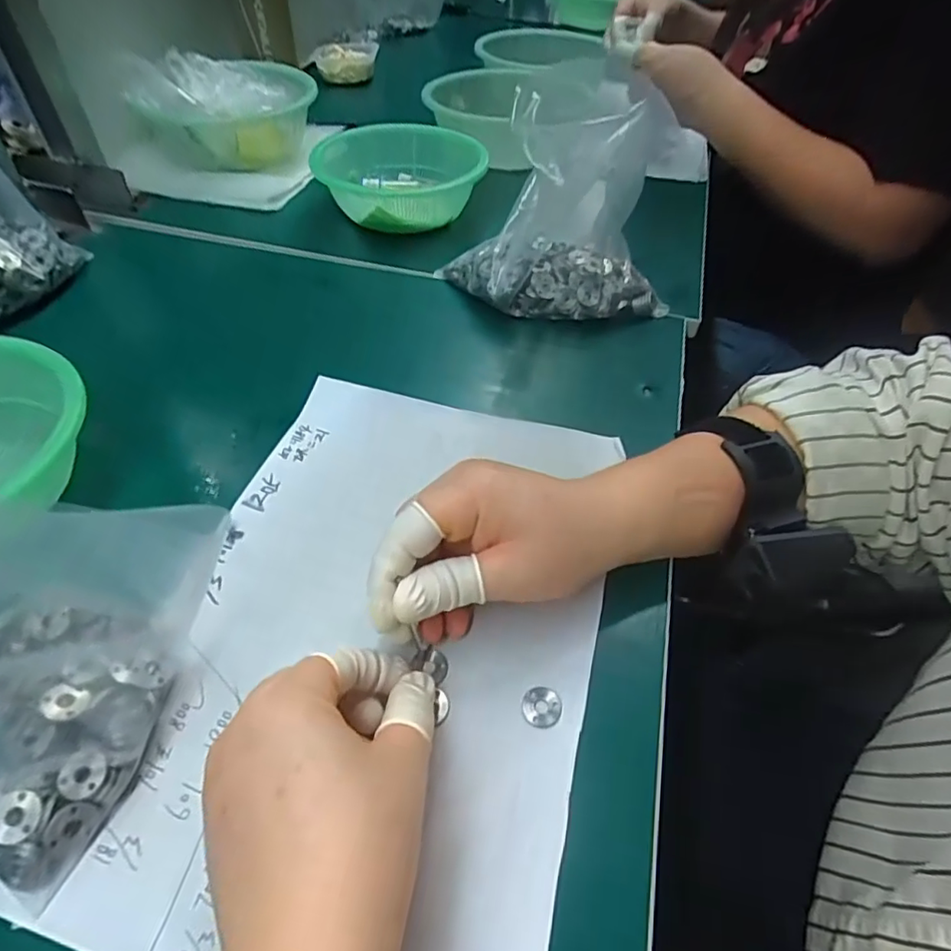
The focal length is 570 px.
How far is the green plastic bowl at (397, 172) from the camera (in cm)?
55.4
